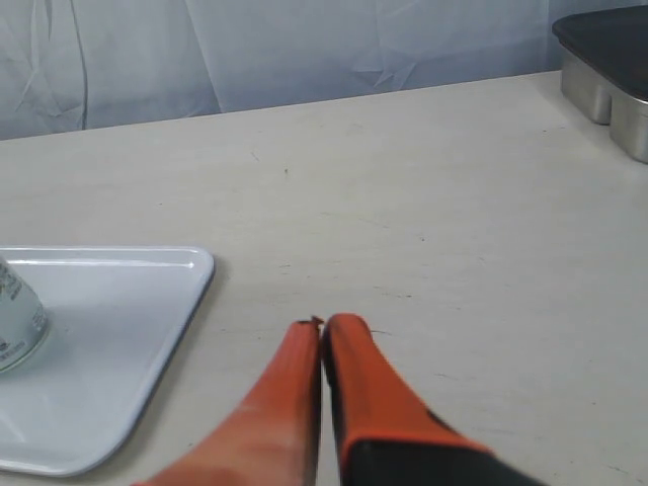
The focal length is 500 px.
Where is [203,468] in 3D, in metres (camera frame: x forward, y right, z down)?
(0.063, -0.015, 0.031)

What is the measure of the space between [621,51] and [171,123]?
1.780ft

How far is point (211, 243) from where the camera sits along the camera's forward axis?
458 mm

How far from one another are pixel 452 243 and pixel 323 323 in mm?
131

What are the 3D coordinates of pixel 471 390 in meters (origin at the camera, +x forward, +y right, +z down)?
(0.306, 0.090, 0.103)

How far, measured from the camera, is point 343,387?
0.089 metres

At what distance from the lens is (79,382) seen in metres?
0.350

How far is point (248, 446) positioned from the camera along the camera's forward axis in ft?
0.225

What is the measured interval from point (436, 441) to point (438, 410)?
0.819ft

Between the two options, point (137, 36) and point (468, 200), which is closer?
point (468, 200)

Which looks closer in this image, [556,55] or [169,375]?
[169,375]

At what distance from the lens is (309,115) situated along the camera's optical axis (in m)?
0.649

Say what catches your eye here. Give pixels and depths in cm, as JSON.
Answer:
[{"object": "tray", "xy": [112, 324], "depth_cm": 39.1}, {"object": "dark metal-sided block", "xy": [608, 61], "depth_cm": 49.3}]

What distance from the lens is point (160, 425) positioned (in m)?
0.315

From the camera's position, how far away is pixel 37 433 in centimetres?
32.2

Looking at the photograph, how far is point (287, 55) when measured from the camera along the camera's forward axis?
689 millimetres

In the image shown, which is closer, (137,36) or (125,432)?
(125,432)

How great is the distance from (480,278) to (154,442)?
0.250 meters
